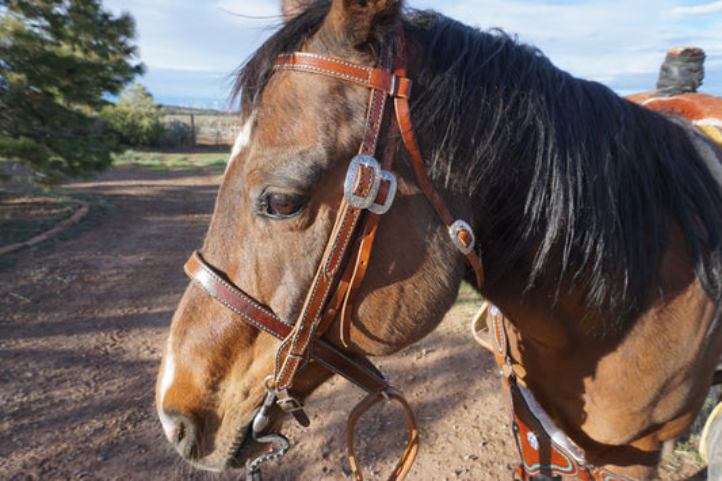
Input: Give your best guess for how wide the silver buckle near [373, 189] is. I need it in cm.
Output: 5.5 cm
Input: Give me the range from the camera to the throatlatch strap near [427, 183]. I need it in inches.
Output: Estimated at 20.5 in.
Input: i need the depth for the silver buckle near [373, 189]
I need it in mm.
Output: It's about 511 mm away.
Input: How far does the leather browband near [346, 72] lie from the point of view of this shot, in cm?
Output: That's 51.6 cm.
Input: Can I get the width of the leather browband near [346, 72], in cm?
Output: Best guess: 1.8 cm.
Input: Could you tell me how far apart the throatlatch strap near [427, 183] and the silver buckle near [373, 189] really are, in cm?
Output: That's roughly 6.1 cm.
